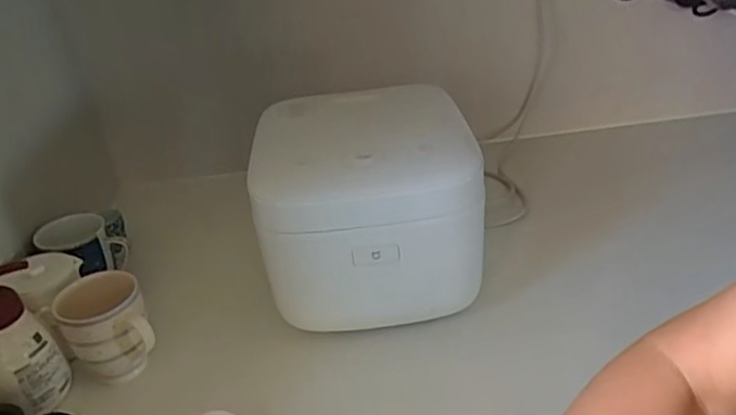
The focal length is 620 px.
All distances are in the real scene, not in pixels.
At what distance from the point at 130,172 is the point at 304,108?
461mm

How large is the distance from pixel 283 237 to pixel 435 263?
0.522 ft

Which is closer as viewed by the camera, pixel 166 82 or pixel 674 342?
pixel 674 342

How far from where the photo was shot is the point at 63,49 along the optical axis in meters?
0.848

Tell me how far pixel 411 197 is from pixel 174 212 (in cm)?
63.2

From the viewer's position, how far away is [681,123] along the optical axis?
1173mm

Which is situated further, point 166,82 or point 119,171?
point 119,171

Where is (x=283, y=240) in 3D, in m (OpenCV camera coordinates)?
(-0.082, 0.032, 0.605)

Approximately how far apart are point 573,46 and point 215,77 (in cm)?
61.2

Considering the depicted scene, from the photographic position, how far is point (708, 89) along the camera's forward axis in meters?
1.166

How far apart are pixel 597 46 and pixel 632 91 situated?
11.1 centimetres

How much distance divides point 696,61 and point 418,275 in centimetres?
80.7

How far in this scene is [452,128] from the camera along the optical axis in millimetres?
674

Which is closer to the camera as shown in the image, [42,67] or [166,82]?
[42,67]

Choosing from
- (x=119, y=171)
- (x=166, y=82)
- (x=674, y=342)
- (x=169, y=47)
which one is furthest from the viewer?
(x=119, y=171)

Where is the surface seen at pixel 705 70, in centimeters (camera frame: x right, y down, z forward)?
(62.0, -25.3, 114.5)

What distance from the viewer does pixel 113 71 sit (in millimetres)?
980

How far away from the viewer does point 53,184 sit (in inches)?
39.92

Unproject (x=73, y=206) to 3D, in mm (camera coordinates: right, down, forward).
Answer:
(-503, -1, 1064)

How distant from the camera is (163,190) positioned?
1082 mm

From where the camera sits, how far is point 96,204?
42.85 inches

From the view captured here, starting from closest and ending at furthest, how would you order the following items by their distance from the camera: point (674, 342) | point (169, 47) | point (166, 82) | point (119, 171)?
point (674, 342)
point (169, 47)
point (166, 82)
point (119, 171)

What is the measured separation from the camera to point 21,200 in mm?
1012
